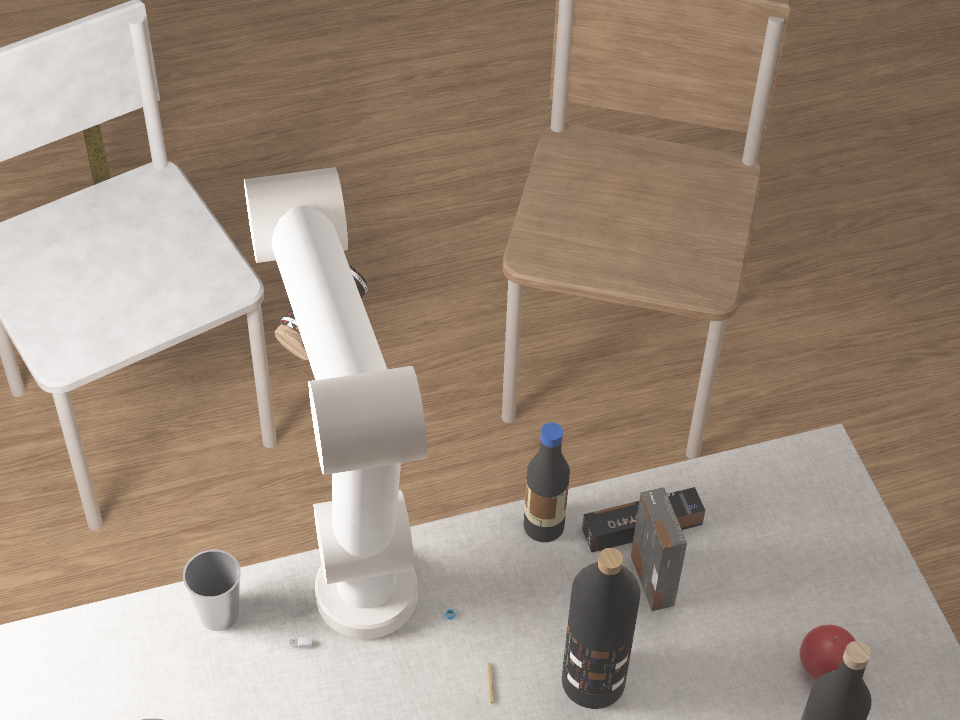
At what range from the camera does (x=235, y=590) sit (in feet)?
7.970

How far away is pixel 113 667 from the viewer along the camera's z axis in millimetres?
2458

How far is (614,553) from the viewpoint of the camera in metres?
2.222

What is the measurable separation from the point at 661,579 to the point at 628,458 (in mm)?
1130

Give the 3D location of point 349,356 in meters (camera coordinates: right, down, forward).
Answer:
(-0.151, -0.004, 2.067)

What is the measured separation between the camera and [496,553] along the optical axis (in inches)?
101.83

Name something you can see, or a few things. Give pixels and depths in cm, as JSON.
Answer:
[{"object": "bottle", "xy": [547, 487], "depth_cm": 249.2}]

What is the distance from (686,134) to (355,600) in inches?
79.52

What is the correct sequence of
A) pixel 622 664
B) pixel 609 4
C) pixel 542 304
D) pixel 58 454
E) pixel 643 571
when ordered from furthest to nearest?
pixel 542 304 → pixel 58 454 → pixel 609 4 → pixel 643 571 → pixel 622 664

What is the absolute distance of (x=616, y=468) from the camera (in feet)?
11.730

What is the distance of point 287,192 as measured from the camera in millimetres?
2275

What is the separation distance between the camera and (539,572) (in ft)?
8.424

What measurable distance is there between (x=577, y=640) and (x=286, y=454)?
137.4 centimetres

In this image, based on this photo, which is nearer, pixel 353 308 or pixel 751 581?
pixel 353 308

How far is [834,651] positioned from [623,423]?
127.4 centimetres

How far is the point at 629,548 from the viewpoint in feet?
8.518

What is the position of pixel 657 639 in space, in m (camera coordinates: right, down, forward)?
(0.248, 0.391, 2.503)

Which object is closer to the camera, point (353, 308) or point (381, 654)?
point (353, 308)
